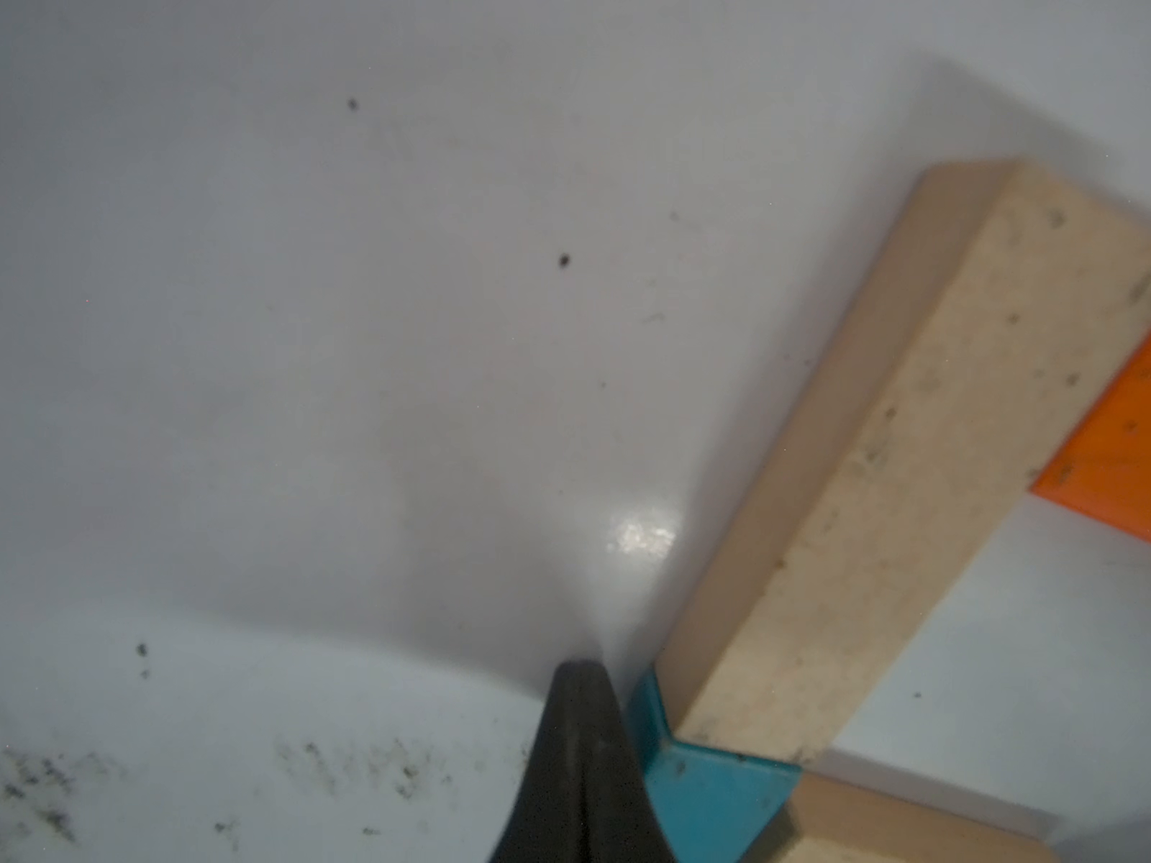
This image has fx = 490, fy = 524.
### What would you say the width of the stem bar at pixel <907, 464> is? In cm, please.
3.2 centimetres

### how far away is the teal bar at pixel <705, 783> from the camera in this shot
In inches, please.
3.4 inches

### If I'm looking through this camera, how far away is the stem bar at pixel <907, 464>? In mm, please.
64 millimetres

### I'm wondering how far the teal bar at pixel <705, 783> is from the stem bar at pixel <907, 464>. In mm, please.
62 millimetres

